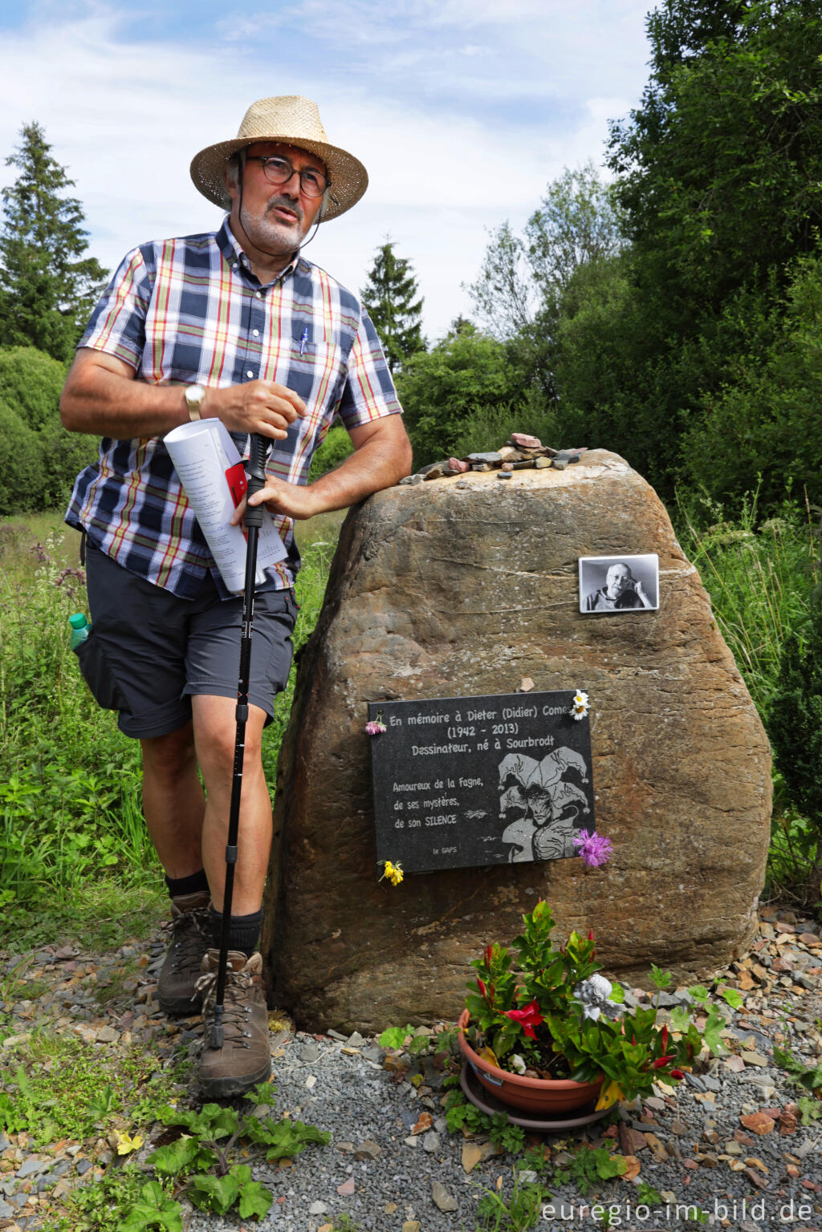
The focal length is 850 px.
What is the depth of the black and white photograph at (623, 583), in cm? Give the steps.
Opposite edges: (579, 583), (658, 583)
Physical size ≈ 25.3 cm
Apparent size = 658 − 579 = 79 px
Depth = focal length × physical size ÷ apparent size = 850 × 25.3 ÷ 79 = 272.2 cm
